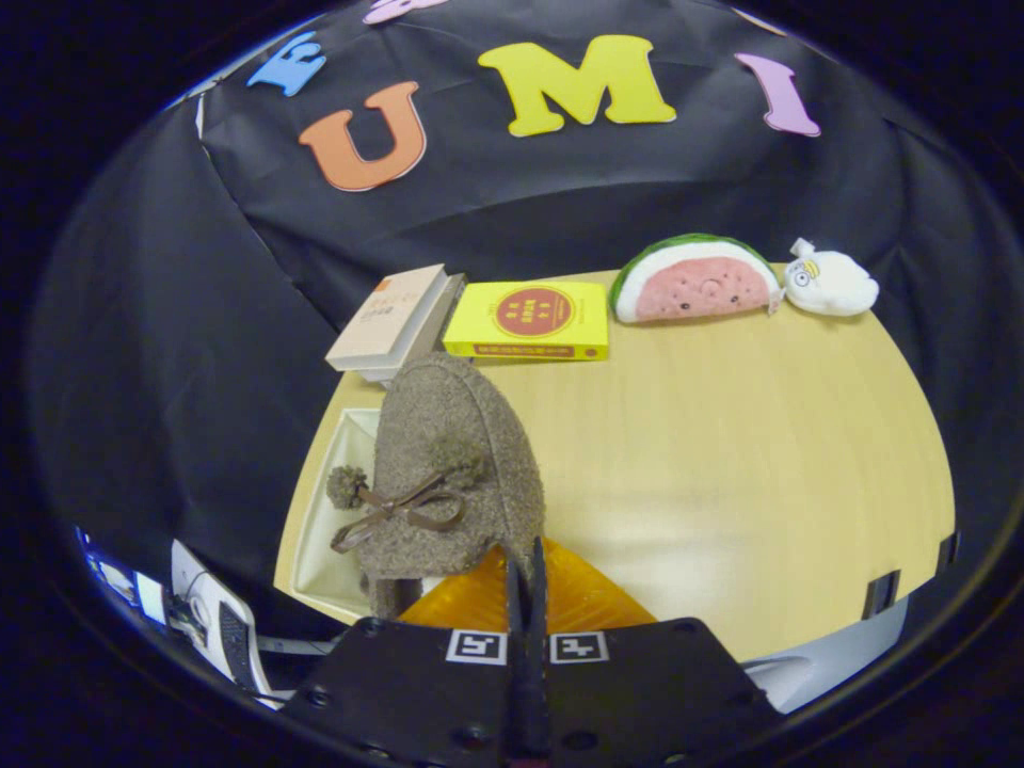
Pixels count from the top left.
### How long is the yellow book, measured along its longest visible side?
26.4 centimetres.

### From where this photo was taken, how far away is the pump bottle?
Not in this picture.

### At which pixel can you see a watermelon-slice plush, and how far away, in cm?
[692, 278], 48.3 centimetres

